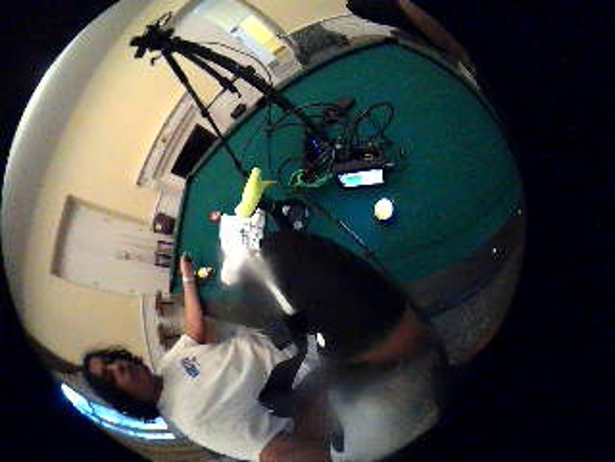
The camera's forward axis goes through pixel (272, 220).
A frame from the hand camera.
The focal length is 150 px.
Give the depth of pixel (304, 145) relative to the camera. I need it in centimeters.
approx. 46.3 cm
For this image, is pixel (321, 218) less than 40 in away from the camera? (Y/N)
Y
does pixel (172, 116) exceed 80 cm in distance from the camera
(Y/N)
Y
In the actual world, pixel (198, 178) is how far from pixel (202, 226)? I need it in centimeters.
approx. 60.8 cm
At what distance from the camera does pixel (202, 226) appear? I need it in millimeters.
approx. 951 mm
